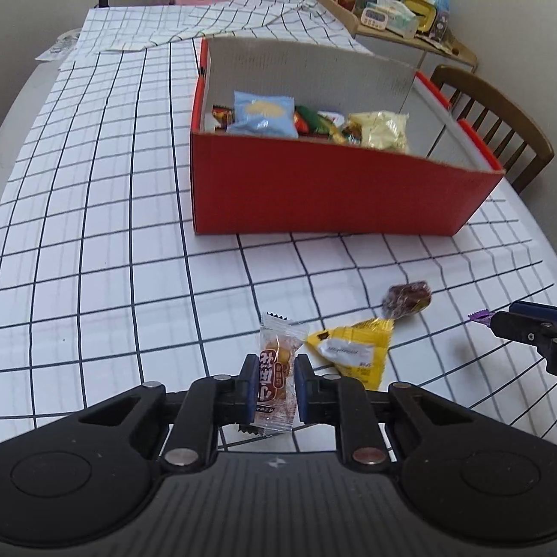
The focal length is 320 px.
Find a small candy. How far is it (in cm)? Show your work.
Position in the image: (411, 298)
Edges: (401, 284), (410, 314)
Apparent size = sqrt((410 - 401)**2 + (314 - 284)**2) = 31 px
Physical size ~ 2.5 cm
Depth = focal length * physical size / apparent size = 320 * 2.5 / 31 = 25.8 cm
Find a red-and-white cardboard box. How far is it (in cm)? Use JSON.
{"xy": [249, 184], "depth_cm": 22.7}
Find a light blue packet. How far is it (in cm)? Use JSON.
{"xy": [268, 117], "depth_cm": 24.7}
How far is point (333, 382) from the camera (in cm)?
10.1
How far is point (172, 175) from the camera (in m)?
0.308
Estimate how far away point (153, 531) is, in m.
0.038
